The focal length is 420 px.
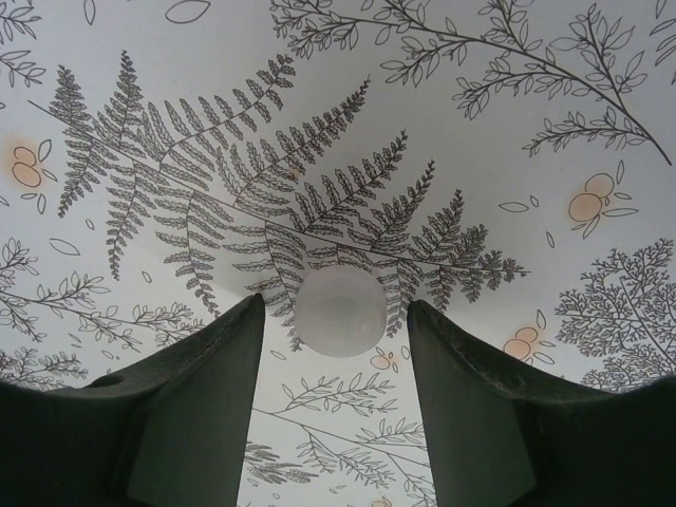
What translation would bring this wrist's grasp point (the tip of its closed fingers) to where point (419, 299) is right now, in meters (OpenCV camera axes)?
(0.030, -0.002, 0.001)

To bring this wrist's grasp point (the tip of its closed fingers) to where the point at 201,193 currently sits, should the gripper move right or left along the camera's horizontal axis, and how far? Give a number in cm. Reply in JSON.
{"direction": "left", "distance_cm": 4.3}

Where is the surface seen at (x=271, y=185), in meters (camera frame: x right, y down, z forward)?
(-0.022, -0.021, 0.132)

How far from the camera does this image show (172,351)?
3.65 inches

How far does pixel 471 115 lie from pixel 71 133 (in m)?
0.121

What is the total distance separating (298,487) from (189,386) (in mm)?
164

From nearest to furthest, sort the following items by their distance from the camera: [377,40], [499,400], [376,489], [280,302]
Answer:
[499,400] < [377,40] < [280,302] < [376,489]

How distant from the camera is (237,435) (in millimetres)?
110

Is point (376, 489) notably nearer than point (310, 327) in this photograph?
No

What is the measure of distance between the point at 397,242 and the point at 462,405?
66 mm

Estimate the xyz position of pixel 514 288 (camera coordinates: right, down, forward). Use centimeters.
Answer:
(6.2, 1.3, 14.6)

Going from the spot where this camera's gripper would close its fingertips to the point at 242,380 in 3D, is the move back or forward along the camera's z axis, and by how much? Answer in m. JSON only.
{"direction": "back", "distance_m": 0.034}

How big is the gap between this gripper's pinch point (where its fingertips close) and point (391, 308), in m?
0.021

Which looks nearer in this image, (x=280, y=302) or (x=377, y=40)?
(x=377, y=40)

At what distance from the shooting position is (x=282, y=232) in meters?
0.140

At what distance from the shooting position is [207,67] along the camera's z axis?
0.116 metres

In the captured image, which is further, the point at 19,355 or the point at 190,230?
the point at 19,355

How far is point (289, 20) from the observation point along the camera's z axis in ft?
0.358

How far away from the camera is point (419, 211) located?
134 millimetres

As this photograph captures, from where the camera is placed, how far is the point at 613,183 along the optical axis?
126mm

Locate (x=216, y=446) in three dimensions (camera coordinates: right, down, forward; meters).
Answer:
(-0.028, 0.043, 0.092)

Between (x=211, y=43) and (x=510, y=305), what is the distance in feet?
0.422

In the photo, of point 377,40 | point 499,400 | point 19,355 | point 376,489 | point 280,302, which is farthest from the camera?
point 376,489

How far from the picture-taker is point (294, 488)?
0.688 ft

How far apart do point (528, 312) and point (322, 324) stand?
0.075 metres

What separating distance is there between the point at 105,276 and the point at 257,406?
0.083 m

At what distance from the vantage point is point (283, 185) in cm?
13.1
